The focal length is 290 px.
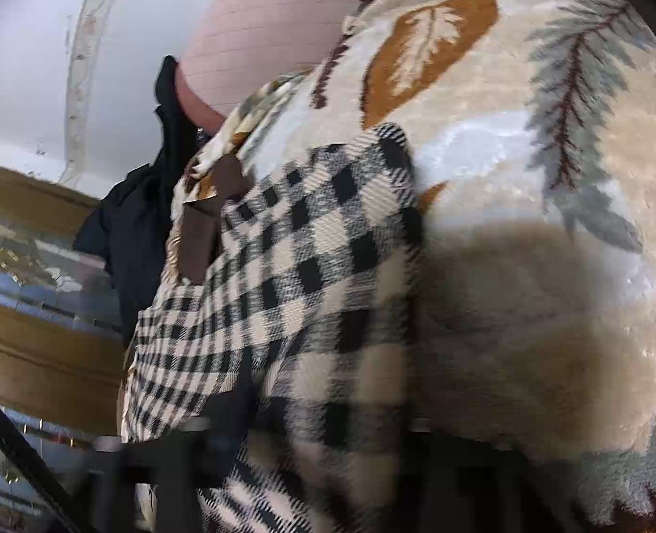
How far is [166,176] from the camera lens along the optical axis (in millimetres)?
514

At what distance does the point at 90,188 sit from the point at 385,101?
139.1cm

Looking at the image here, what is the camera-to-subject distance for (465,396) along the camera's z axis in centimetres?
8.1

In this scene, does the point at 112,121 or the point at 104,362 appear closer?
the point at 112,121

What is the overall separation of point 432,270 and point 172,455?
0.107m

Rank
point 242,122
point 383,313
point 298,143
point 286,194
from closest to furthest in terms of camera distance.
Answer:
point 383,313 < point 286,194 < point 298,143 < point 242,122

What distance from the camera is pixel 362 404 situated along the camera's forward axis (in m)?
0.077

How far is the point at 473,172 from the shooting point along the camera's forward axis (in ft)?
0.348

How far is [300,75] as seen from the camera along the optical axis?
1.184ft

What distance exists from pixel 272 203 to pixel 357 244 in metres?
0.087

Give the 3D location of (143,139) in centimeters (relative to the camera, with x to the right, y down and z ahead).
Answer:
(-66.1, -48.8, 84.4)

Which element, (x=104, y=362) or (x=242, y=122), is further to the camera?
(x=104, y=362)

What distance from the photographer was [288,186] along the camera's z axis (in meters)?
0.168

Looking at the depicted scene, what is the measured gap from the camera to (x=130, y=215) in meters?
0.490

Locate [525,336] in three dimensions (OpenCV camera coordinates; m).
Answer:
(0.062, 0.020, 0.073)

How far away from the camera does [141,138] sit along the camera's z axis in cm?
83.7

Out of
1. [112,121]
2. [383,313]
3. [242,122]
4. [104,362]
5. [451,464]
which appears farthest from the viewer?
[104,362]

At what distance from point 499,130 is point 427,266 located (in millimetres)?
70

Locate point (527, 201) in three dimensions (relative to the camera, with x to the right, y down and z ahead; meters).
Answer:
(0.072, -0.025, 0.085)

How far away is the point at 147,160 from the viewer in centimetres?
94.8

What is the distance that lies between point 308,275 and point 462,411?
8.1 centimetres

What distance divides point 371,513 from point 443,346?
0.198 ft

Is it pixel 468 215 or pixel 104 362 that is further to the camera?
pixel 104 362
